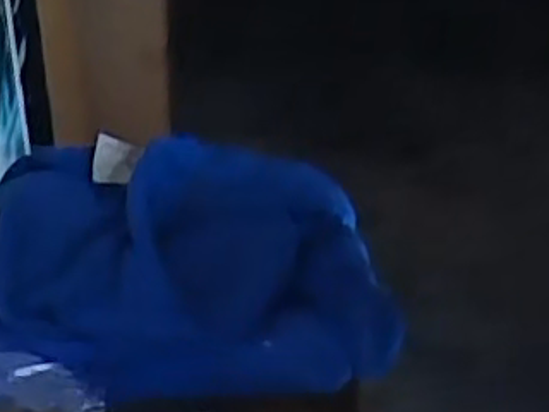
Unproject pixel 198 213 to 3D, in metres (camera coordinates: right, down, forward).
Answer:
(-0.035, 0.004, 0.451)

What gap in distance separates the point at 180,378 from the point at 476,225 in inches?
52.60

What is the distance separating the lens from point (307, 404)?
1.424 ft

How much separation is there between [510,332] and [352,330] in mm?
1176

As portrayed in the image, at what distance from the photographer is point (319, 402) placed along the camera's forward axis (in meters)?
0.434

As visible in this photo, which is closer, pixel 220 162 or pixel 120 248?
pixel 120 248

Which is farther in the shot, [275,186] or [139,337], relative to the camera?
[275,186]

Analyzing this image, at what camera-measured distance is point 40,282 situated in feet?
1.386

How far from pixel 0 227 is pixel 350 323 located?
0.163m

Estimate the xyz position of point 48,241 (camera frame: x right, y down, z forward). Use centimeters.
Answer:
(-10.1, 1.6, 43.5)

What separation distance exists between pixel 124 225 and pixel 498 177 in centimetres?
145.7

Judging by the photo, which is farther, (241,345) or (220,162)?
(220,162)

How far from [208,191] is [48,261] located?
8.2 cm

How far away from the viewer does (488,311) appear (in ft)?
5.120

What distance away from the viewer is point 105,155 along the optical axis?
1.579 feet

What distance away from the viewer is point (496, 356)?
151.2 cm

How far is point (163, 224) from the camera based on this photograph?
44.8 centimetres

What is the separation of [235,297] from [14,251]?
10.0 cm

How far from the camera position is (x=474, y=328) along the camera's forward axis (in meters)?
1.553

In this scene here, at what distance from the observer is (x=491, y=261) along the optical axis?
1634 millimetres

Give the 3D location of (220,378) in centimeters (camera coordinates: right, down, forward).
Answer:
(-2.4, 7.6, 43.0)
